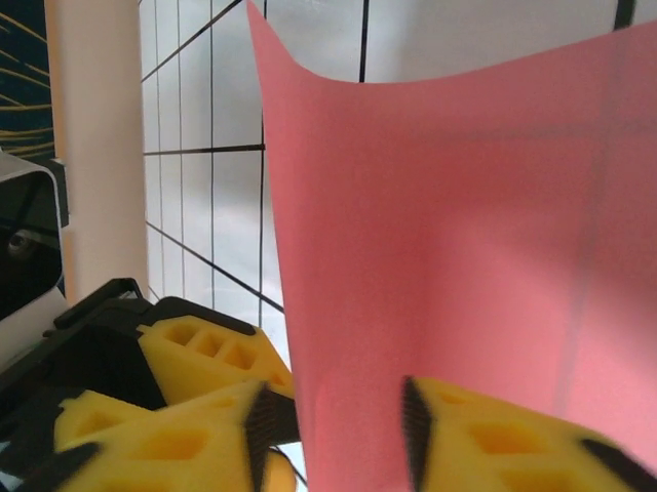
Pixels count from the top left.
1. Could you figure out which of the surface at <451, 422> and the surface at <379, 209> is farther away?
A: the surface at <451, 422>
B: the surface at <379, 209>
B
2. The surface at <438, 421> closer than the surface at <496, 183>?
A: Yes
B: No
A
3. Please determine how far apart the surface at <451, 422> and the surface at <496, 183> are.
A: 3.3 inches
B: 5.1 inches
A
